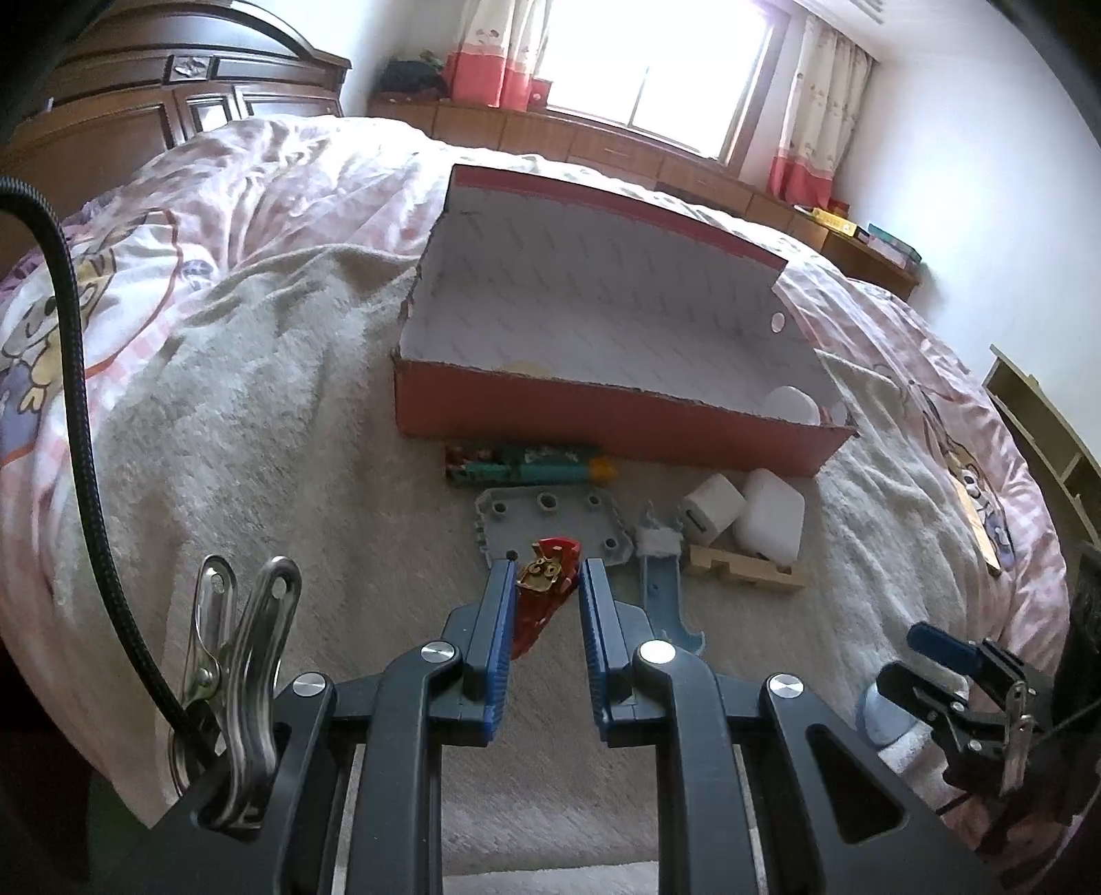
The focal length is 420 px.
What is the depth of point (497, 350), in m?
0.250
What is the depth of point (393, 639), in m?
0.140
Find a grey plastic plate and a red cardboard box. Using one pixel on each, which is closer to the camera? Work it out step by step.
Grey plastic plate: at (514, 517), depth ≈ 18.5 cm
Red cardboard box: at (617, 324), depth ≈ 30.3 cm
Comparison: 18.5 < 30.3
Closer to the camera: grey plastic plate
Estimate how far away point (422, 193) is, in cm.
40.7
